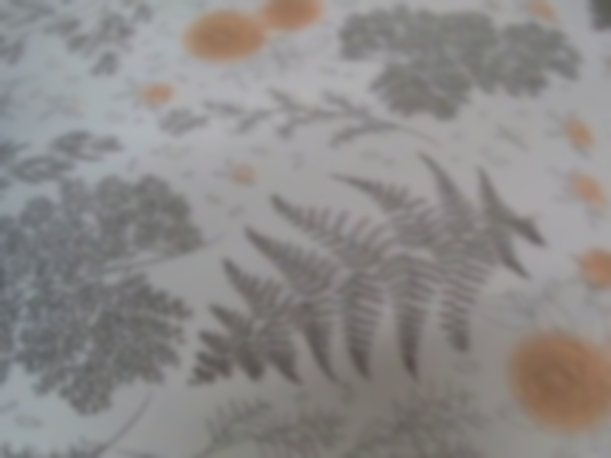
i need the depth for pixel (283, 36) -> 0.329 metres
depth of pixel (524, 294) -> 0.237 metres
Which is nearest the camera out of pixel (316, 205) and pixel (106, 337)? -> Pixel (106, 337)
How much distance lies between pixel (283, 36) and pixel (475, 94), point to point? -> 0.106 metres
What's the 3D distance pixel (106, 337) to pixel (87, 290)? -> 0.023 metres
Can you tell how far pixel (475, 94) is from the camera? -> 0.304 metres
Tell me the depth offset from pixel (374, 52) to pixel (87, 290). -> -0.081 metres
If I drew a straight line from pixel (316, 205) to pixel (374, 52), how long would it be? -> 0.106 metres
